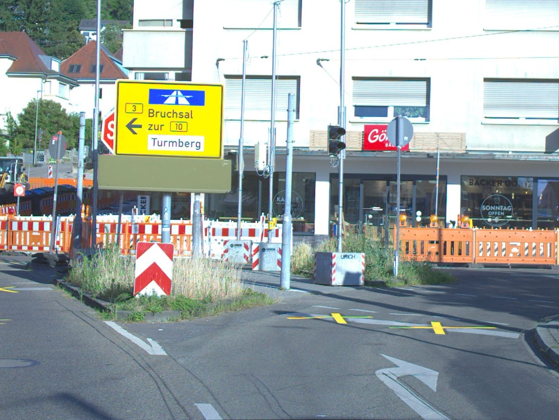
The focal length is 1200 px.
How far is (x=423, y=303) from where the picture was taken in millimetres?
19628

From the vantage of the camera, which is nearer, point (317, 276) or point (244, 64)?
point (317, 276)

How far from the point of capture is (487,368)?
12.0 m

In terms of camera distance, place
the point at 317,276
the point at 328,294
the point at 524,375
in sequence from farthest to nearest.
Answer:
the point at 317,276 > the point at 328,294 > the point at 524,375

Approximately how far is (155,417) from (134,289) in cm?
941

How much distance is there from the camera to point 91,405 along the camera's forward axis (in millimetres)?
9433

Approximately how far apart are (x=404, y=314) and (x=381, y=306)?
49.8 inches

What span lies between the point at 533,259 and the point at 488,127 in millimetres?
7228

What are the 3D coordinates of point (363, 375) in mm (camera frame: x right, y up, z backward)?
(787, -1541, -11226)

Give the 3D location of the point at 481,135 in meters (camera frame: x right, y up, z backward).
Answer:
(6.43, 2.34, -38.05)

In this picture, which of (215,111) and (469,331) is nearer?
(469,331)

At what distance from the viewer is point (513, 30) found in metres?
37.9

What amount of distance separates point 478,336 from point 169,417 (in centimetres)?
698

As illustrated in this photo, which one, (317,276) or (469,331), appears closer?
(469,331)

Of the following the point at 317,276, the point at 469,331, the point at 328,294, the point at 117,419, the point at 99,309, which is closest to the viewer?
the point at 117,419

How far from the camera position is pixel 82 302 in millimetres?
18937

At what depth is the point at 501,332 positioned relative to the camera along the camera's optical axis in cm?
1565

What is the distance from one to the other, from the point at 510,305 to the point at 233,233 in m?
16.2

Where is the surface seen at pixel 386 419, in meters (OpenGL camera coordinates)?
(0.82, -1.60, -9.20)

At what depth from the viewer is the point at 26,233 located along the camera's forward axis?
35.4 m

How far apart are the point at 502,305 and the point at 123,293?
6.36 meters

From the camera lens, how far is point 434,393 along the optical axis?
33.9 feet

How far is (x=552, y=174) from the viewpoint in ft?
124
